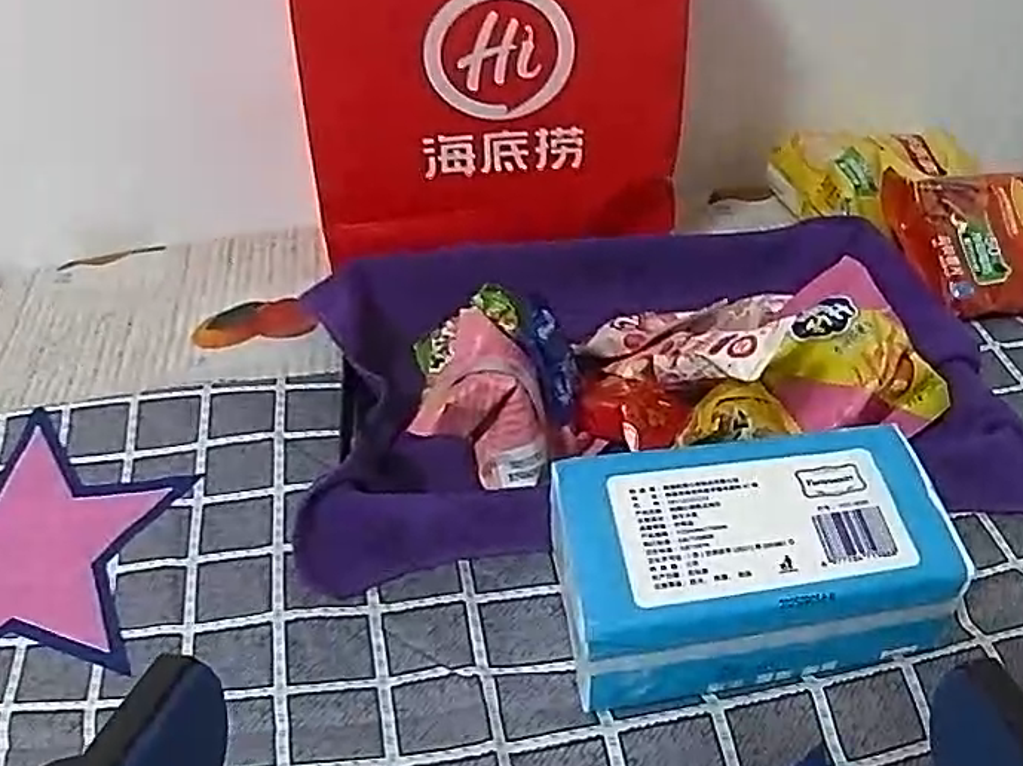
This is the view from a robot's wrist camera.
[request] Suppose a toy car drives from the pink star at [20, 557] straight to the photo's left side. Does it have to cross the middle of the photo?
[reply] no
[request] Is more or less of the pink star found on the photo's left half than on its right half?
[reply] more
